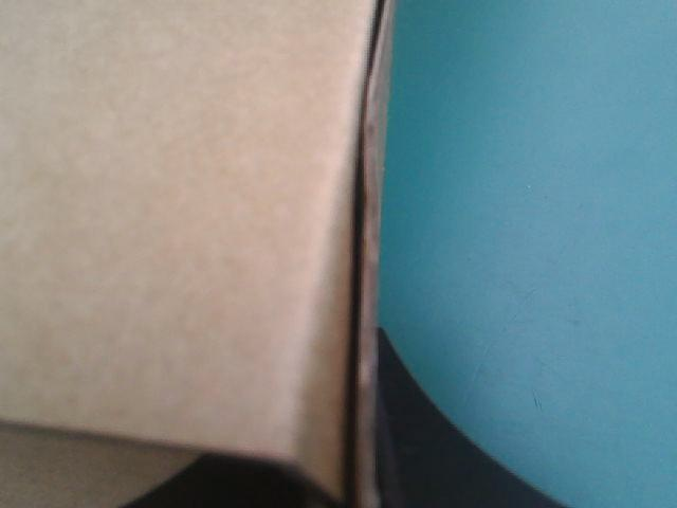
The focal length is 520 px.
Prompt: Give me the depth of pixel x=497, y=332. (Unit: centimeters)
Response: about 22.7 centimeters

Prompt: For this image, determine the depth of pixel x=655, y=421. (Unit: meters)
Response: about 0.201 meters

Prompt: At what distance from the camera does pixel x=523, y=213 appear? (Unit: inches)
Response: about 9.7 inches

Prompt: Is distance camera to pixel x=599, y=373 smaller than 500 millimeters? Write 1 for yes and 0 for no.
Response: 1

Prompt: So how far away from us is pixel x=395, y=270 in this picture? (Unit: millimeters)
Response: about 249 millimeters

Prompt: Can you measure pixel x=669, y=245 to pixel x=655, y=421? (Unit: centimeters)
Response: about 7.4 centimeters

